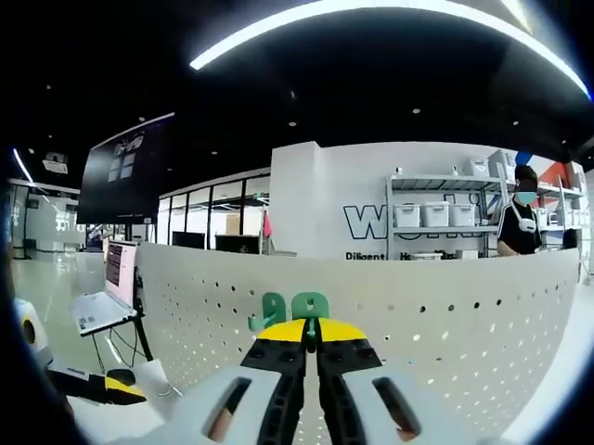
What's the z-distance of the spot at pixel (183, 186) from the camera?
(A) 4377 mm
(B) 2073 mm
(A) 4377 mm
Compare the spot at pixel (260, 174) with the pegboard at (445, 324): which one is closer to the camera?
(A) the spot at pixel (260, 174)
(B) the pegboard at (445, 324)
(B) the pegboard at (445, 324)
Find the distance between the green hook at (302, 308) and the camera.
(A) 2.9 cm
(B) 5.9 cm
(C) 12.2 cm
(C) 12.2 cm
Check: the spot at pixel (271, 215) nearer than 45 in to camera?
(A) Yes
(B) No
(B) No
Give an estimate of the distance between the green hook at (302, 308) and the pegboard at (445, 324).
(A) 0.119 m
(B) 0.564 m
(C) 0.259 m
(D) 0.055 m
(A) 0.119 m
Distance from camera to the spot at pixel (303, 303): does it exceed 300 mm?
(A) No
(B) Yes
(A) No
